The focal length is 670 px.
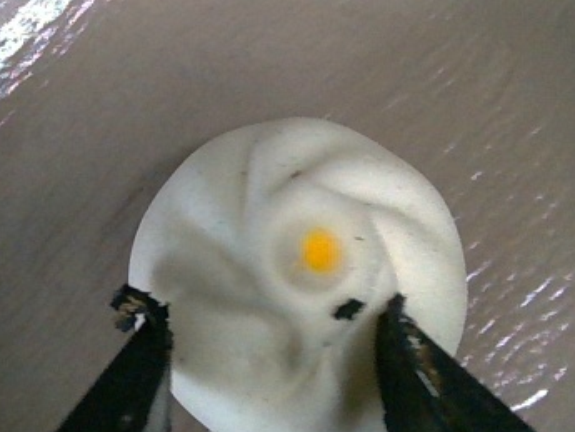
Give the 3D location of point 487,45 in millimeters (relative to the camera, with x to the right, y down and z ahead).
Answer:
(39, -34, 136)

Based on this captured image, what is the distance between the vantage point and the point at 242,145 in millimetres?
106

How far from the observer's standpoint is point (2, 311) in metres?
0.134

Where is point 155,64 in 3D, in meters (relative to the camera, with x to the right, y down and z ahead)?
(-0.030, -0.034, 0.148)

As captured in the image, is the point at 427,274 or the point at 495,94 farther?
the point at 495,94

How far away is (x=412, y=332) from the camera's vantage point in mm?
90

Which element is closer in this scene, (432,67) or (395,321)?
(395,321)

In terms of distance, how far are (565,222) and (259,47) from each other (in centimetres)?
7.1

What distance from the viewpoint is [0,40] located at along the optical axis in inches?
5.64

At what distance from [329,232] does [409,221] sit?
0.052 ft

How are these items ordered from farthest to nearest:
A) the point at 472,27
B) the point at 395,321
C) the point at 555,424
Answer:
the point at 472,27 → the point at 555,424 → the point at 395,321

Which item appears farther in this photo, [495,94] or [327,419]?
[495,94]

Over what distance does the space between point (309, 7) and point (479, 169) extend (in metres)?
0.051

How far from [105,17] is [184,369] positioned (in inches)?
3.51

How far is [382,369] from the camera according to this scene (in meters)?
0.095

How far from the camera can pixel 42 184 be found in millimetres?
142

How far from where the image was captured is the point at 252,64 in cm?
14.6

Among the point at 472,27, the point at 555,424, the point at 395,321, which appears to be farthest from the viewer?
the point at 472,27

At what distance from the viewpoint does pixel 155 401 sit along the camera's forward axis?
8.0 cm

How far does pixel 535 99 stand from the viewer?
132mm

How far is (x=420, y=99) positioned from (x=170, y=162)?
2.10 inches

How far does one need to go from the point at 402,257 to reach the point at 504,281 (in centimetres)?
3.4

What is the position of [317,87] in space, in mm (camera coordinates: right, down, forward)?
(6, -27, 142)
